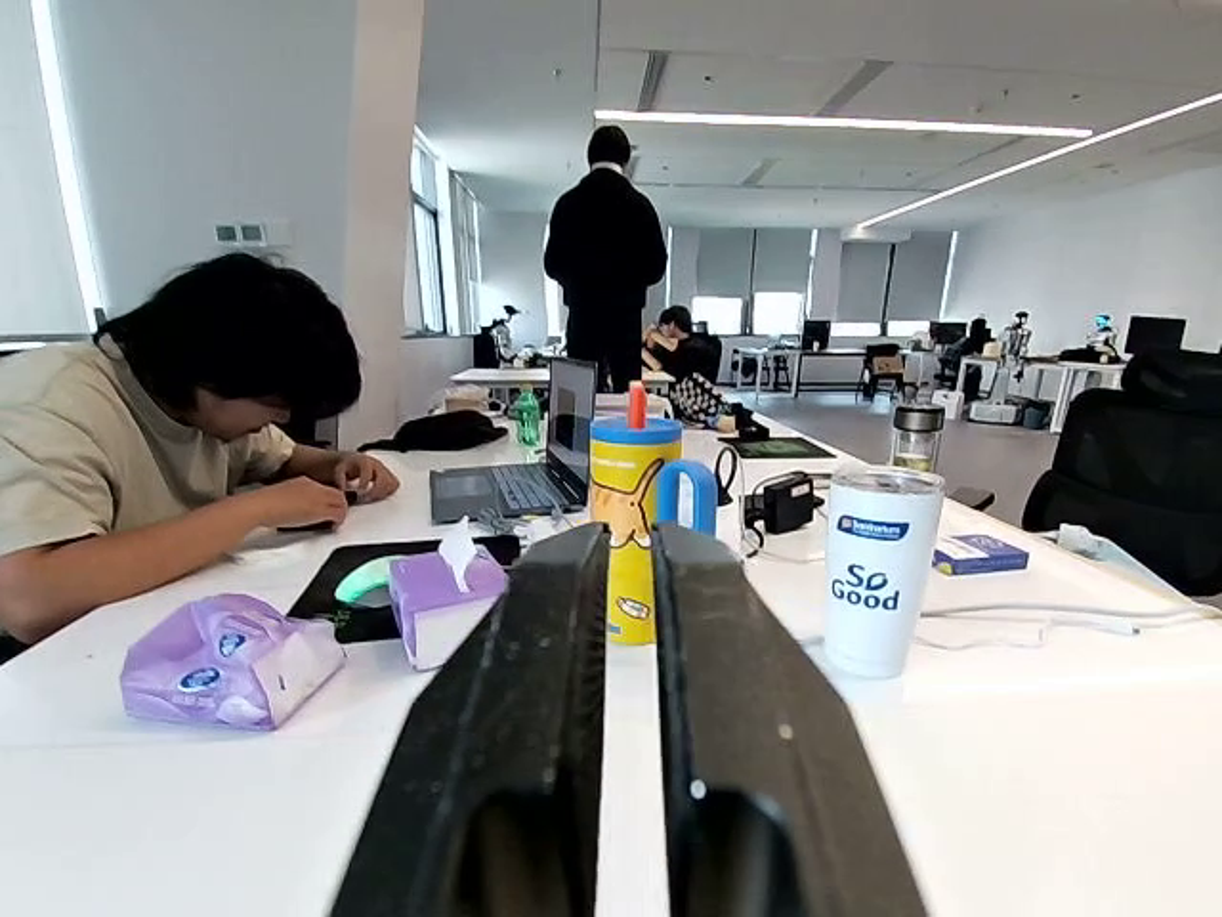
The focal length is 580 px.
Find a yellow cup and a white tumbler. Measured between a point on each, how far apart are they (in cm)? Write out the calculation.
Yellow cup: pixel (629, 488), depth ~ 50.2 cm
White tumbler: pixel (883, 574), depth ~ 46.4 cm
Offset in the image plane ~ 21.5 cm
Depth offset = 50.2 - 46.4 = 3.8 cm
Total distance = sqrt(offset in the image plane**2 + depth offset**2) = sqrt(21.5**2 + 3.8**2) = 21.8 cm
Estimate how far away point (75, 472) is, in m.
0.65
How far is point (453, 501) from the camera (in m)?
0.94
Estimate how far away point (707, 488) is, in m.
0.47
